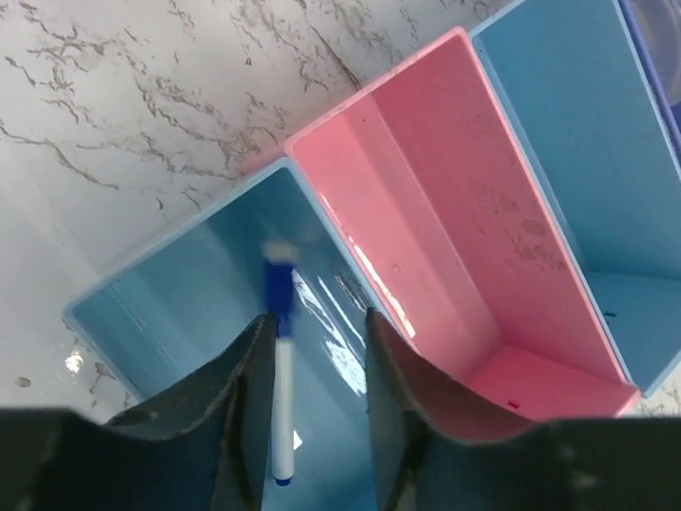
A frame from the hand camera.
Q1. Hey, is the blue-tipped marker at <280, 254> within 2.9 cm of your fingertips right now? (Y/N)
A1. N

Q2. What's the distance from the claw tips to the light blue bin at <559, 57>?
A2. Approximately 16.9 cm.

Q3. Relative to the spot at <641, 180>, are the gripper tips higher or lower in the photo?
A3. In the photo, the gripper tips appear lower than the spot at <641, 180>.

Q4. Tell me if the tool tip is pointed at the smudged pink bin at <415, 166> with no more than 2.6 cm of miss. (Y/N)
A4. N

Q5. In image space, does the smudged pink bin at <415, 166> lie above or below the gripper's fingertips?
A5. In the frame, the smudged pink bin at <415, 166> is above the gripper's fingertips.

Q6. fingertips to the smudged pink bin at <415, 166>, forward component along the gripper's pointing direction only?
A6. I'd say 10.1 cm.

